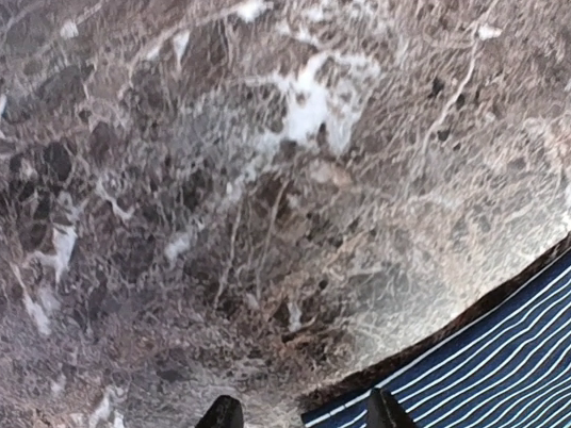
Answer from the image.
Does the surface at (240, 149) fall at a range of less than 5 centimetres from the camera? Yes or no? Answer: no
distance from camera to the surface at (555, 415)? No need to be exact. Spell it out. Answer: eleven centimetres
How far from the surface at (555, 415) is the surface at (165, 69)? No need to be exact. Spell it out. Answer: twenty centimetres
